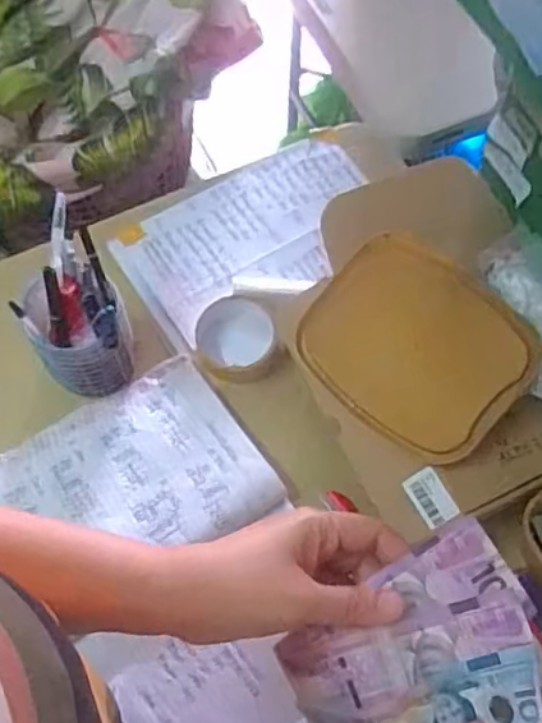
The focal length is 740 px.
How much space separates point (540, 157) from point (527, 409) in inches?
8.71

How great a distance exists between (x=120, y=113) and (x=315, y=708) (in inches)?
27.92

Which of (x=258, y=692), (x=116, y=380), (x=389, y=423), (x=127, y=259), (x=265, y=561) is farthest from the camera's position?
(x=127, y=259)

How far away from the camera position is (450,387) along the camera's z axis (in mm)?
657

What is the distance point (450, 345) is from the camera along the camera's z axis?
2.178 ft

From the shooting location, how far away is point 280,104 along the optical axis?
183.2 cm

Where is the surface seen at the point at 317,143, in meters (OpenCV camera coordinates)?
(0.056, -0.245, 0.902)

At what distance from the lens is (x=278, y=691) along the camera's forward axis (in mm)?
598

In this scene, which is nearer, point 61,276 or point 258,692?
point 258,692

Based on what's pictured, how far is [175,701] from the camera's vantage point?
1.987ft

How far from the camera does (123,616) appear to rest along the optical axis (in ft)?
1.166

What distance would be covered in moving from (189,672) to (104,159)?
1.909ft

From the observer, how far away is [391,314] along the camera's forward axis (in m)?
0.682

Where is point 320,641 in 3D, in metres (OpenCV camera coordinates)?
(0.026, 0.151, 0.375)

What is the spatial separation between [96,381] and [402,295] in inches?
12.21

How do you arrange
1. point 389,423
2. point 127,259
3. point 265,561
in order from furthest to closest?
point 127,259 > point 389,423 > point 265,561

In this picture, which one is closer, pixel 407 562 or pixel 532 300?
pixel 407 562

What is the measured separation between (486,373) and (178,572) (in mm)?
393

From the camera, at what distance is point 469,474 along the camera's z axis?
0.638 metres

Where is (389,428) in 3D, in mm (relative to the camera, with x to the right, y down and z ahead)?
(108, 63, 661)

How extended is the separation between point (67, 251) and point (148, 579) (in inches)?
16.44

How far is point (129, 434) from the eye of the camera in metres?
0.725
